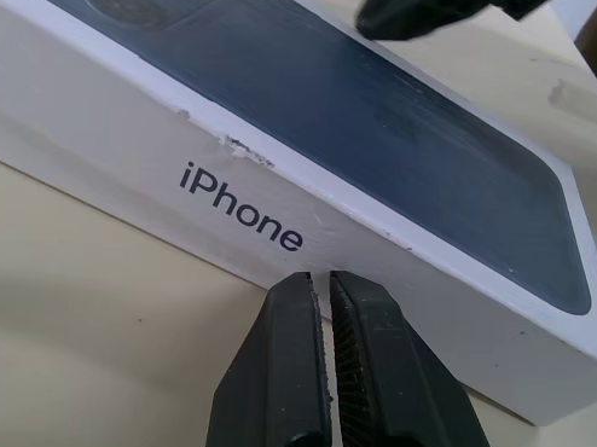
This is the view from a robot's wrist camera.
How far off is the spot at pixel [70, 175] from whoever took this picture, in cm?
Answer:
10.1
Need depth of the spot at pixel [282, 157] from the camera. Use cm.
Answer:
8.9
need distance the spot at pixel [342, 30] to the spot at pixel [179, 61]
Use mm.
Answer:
79
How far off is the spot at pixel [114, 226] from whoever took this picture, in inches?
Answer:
4.4
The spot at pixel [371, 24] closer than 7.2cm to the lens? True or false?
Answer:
False.
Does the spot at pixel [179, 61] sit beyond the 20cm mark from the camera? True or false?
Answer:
False.
